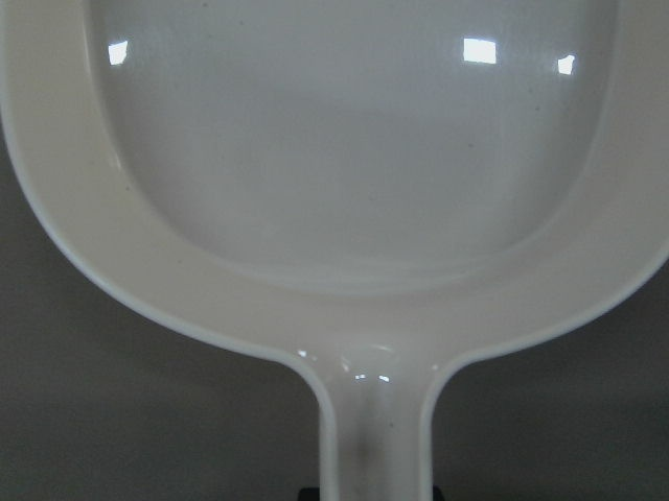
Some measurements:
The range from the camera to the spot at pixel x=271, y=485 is 8in.
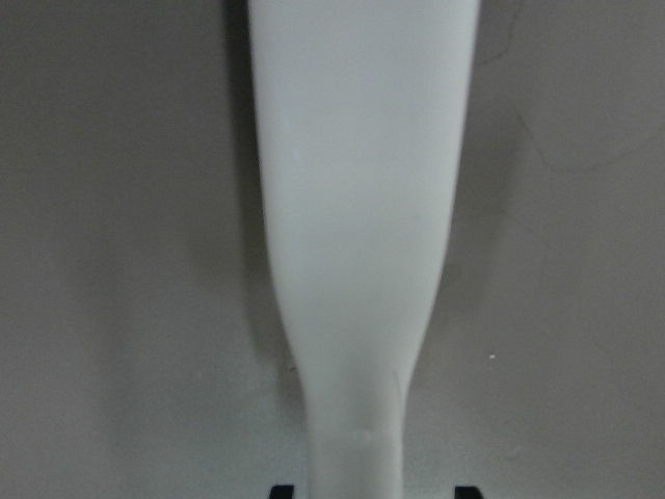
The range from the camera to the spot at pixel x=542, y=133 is 6in.
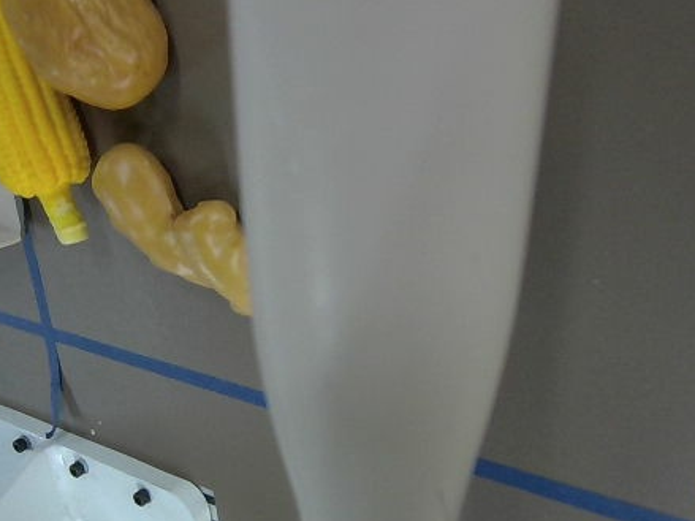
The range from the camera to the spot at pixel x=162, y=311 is 16in.
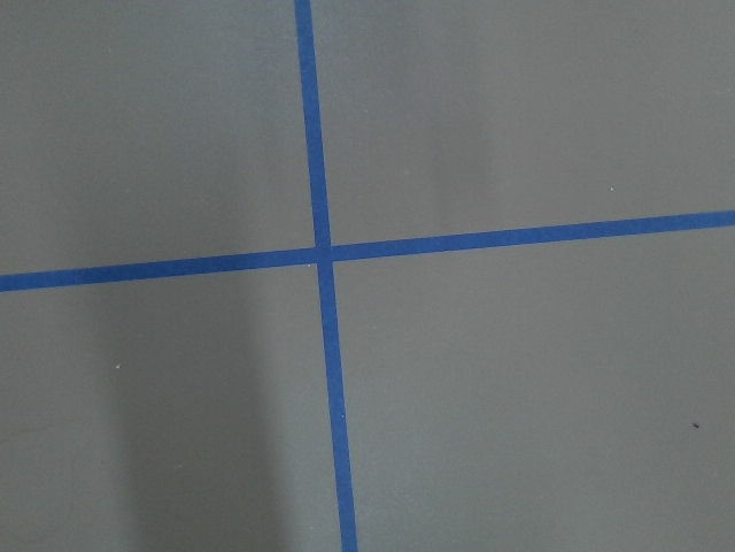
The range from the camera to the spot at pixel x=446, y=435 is 13in.
